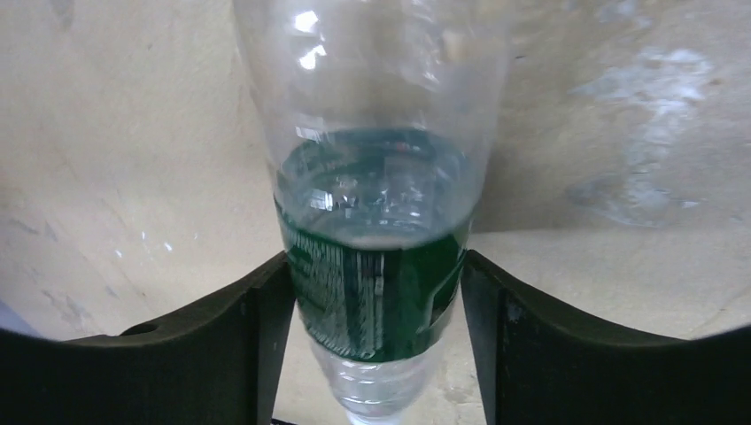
> please estimate depth for the bottle at pixel column 376, row 79
(in centimetres)
13.1 centimetres
